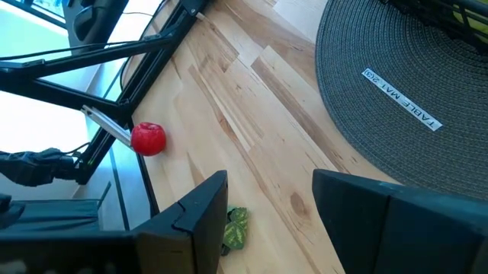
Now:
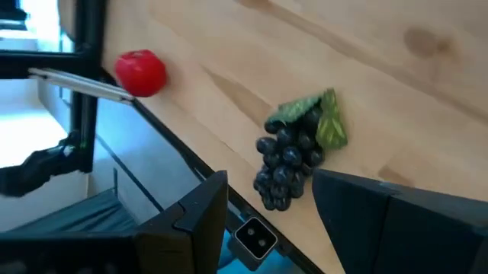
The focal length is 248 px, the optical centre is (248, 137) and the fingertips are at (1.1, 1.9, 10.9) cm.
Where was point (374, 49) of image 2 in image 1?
[275, 194]
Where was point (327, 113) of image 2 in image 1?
[234, 222]
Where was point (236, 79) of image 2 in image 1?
[200, 168]
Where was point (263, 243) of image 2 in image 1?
out of view
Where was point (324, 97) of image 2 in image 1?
[235, 211]
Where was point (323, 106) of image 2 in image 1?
[232, 217]
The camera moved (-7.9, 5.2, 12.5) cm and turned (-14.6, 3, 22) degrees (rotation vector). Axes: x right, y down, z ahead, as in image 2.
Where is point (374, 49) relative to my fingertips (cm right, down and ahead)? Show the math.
Same point in image 1: (275, 194)
Lens distortion: small
Corrected for the turn = (275, 194) rotated by (14.6, -3, -22) degrees = (269, 120)
Disparity in x = 269 - 374 = -105 px
Pixels from centre = 269 - 248 = 21 px
Depth = (focal length * move right - pixels from centre * move ahead) / disparity = (248 * (-7.9) - 21 * 12.5) / (-105) = (-1959.2 - 262.5) / (-105) = -2221.7 / (-105) = 21.2 cm
Right of the camera = (x - centre x) * depth / focal length = (374 - 248) * 21.2 / 248 = 10.8 cm
Down from the camera = (y - centre y) * depth / focal length = (49 - 137) * 21.2 / 248 = -7.5 cm
Offset = (right, down, depth) - fingertips = (10.8, -7.5, 21.2) - (1.1, 1.9, 10.9) = (9.7, -9.4, 10.3) cm
Is that point where the fingertips would close? no
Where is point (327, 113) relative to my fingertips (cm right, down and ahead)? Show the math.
Same point in image 1: (234, 222)
Lens distortion: small
Corrected for the turn = (234, 222) rotated by (14.6, -3, -22) degrees = (242, 159)
Disparity in x = 242 - 327 = -85 px
Pixels from centre = 242 - 248 = -6 px
Depth = (focal length * move right - pixels from centre * move ahead) / disparity = (248 * (-7.9) - (-6) * 12.5) / (-85) = (-1959.2 - (-75)) / (-85) = -1884.2 / (-85) = 22.2 cm
Right of the camera = (x - centre x) * depth / focal length = (327 - 248) * 22.2 / 248 = 7.1 cm
Down from the camera = (y - centre y) * depth / focal length = (113 - 137) * 22.2 / 248 = -2.1 cm
Offset = (right, down, depth) - fingertips = (7.1, -2.1, 22.2) - (1.1, 1.9, 10.9) = (6.0, -4.0, 11.3) cm
Is that point where the fingertips would close? no
